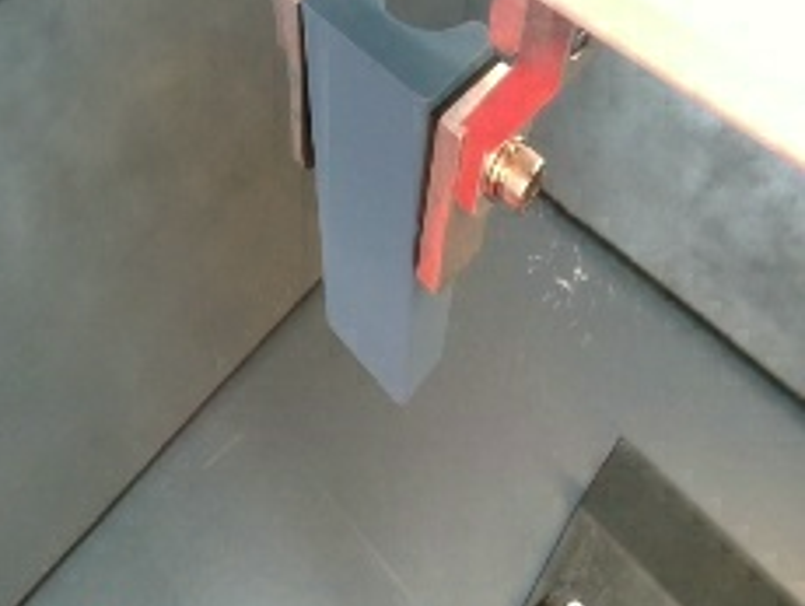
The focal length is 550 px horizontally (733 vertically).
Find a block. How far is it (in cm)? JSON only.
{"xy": [376, 82], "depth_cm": 11.8}
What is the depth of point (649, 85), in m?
0.395
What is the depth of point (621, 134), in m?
0.406
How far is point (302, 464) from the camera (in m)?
0.351
